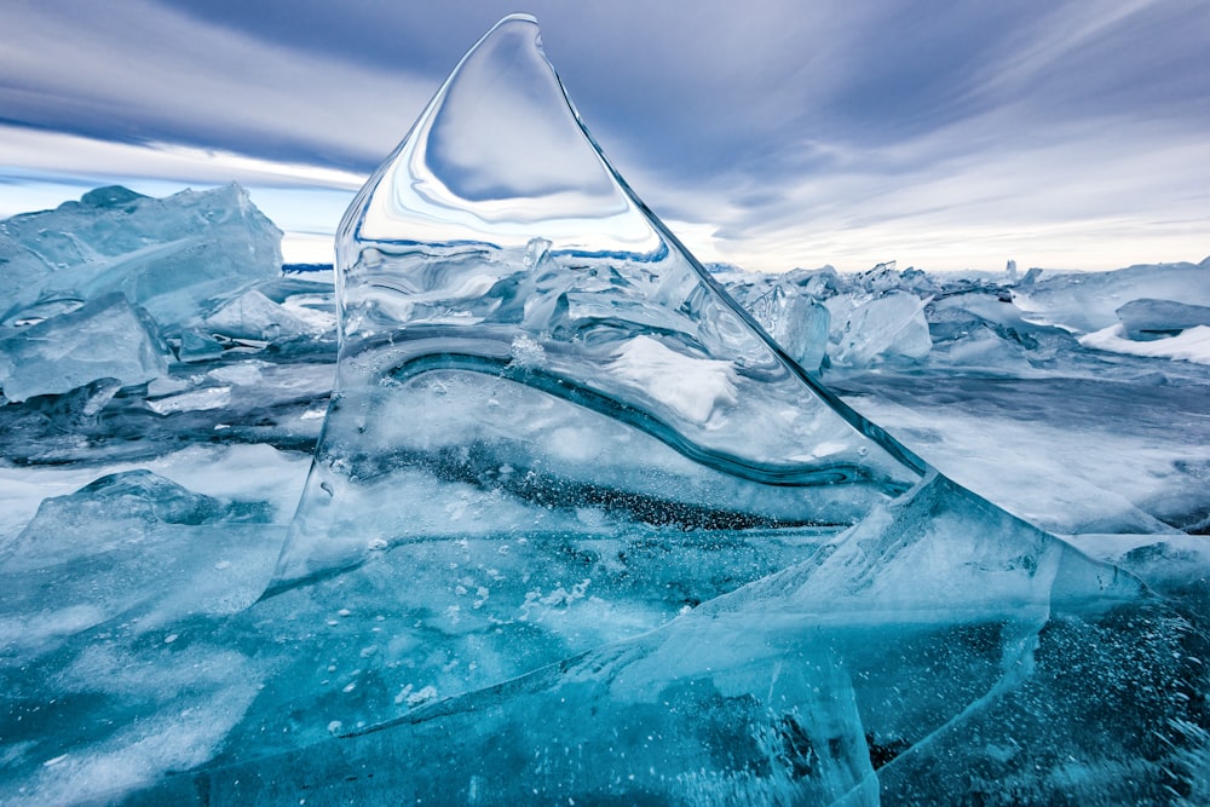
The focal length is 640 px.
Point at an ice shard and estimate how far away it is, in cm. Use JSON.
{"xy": [551, 351], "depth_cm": 72.2}
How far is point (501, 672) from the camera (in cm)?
53.9
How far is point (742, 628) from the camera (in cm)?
56.8
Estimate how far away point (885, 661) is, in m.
0.550
